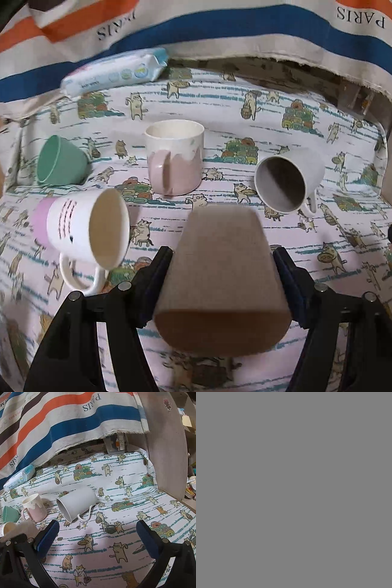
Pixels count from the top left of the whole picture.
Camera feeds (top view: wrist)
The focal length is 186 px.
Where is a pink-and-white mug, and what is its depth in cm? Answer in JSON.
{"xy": [173, 160], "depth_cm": 22.0}
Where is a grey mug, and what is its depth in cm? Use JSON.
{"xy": [288, 181], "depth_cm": 30.5}
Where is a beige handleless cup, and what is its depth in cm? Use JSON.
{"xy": [223, 280], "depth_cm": 7.8}
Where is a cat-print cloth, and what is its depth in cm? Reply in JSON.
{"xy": [328, 259], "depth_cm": 20.0}
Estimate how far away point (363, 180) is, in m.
0.410
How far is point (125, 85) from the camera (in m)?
0.240
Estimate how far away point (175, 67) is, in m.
0.317
